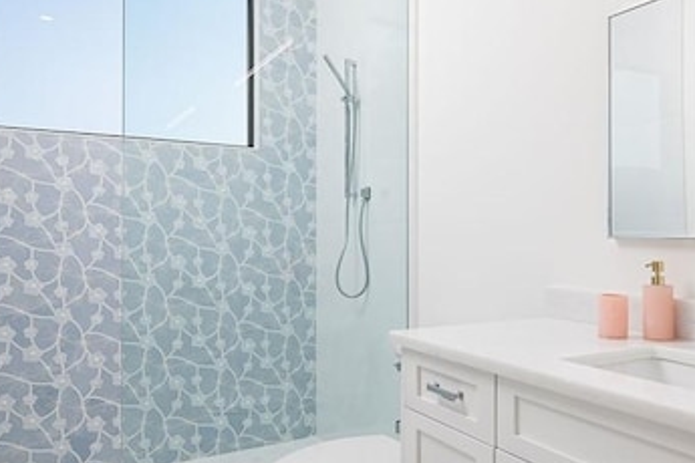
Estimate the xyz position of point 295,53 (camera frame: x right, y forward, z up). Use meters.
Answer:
(-0.20, 2.80, 0.76)

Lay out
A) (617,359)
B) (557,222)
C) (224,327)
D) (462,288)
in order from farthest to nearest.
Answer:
(224,327)
(462,288)
(557,222)
(617,359)

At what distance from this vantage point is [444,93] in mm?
2368

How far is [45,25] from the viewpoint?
2.99 m

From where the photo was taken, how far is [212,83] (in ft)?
8.77

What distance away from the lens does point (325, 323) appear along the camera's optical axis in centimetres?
286

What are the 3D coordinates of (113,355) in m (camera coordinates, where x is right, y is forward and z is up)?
(-1.00, 2.95, -0.55)

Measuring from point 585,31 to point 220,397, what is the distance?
1.90m

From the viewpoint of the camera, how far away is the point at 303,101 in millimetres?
2821

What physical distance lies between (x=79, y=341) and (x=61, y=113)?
3.20 ft

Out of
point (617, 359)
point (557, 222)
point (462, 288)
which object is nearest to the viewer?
point (617, 359)

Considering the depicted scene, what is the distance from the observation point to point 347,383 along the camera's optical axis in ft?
8.97

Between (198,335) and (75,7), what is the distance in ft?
5.15

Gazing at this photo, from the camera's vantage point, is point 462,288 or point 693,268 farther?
point 462,288

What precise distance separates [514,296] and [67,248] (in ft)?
6.38

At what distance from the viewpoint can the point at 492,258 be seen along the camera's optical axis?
6.78 feet

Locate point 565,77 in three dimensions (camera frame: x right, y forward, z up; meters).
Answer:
(0.64, 1.77, 0.45)

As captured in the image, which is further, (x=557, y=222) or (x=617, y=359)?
(x=557, y=222)

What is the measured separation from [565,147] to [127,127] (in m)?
1.57

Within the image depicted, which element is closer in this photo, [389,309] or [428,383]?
[428,383]

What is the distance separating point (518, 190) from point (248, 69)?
1.36 m

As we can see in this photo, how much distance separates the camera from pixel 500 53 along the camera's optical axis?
6.73ft

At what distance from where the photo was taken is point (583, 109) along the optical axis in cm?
170
